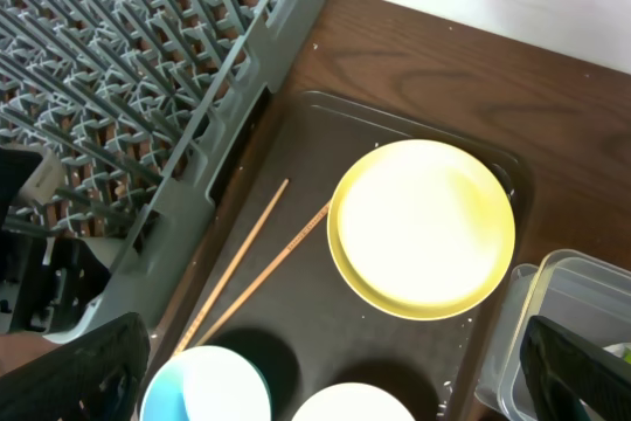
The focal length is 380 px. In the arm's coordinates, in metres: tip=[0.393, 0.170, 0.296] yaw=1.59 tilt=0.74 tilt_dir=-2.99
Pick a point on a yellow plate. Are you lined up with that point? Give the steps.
Yellow plate: at (422, 222)
Going straight down, the gripper lands at: (365, 335)
Error right in the image ≈ 0.061 m
Error up in the image ≈ 0.113 m
Image right, in the arm's axes = (cos(yaw), sin(yaw)) = (cos(1.59), sin(1.59)) = (-0.019, 1.000)
Image up, in the arm's axes = (-sin(yaw), cos(yaw)) = (-1.000, -0.019)
Move = error right × image right + error up × image up = 0.061 × (-0.019, 1.000) + 0.113 × (-1.000, -0.019) = (-0.114, 0.059) m
Goal = tip + move = (0.393, 0.170) + (-0.114, 0.059) = (0.279, 0.229) m
Length of the move = √((-0.114)² + 0.059²) = 0.128 m
Lined up (within 0.02 m)? 0.128 ≥ 0.02, so no
